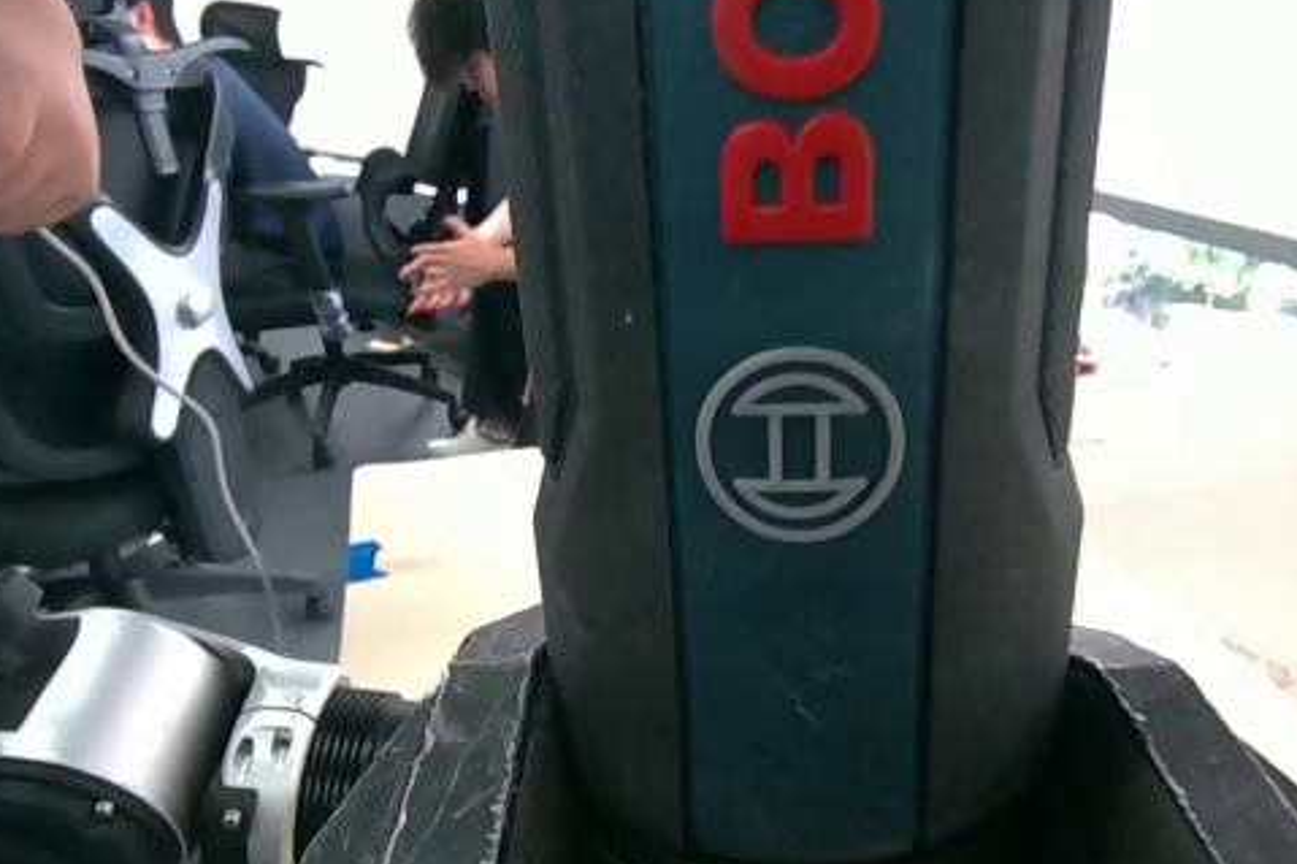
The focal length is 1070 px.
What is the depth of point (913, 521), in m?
0.062
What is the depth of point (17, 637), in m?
0.266
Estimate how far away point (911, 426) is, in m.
0.061
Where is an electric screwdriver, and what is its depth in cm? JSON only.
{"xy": [805, 104], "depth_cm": 5.6}
